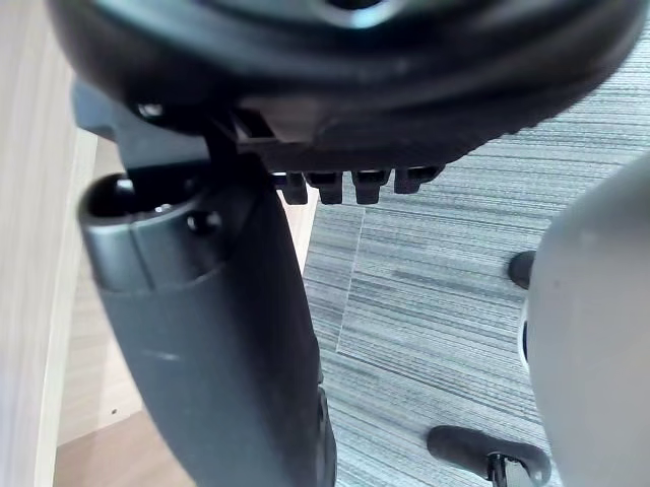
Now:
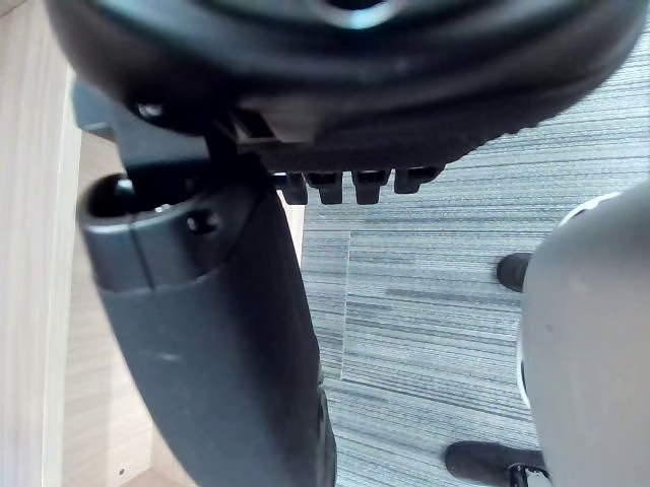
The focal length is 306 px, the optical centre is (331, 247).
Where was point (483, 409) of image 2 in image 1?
[472, 398]
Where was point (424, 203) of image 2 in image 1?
[445, 188]
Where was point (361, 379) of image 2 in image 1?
[355, 355]
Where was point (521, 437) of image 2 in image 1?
[504, 429]
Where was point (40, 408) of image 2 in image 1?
[44, 338]
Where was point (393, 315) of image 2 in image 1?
[396, 296]
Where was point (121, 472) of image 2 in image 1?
[113, 412]
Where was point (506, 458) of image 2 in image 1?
[487, 445]
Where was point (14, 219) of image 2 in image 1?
[32, 147]
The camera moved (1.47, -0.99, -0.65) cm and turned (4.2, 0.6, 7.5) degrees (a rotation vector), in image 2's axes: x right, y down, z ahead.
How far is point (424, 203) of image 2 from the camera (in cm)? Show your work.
Match in image 1: (445, 188)
Lens distortion: small
Corrected for the turn = (445, 188) rotated by (-4.2, -0.6, -7.5) degrees = (433, 197)
Parallax in x = 433 - 424 = 9 px, too small to triangulate
Estimated depth ≈ 60.6 cm
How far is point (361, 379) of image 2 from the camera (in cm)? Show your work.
Match in image 1: (355, 355)
Lens distortion: small
Corrected for the turn = (355, 355) rotated by (-4.2, -0.6, -7.5) degrees = (368, 377)
Parallax in x = 368 - 361 = 7 px, too small to triangulate
Estimated depth ≈ 63.9 cm
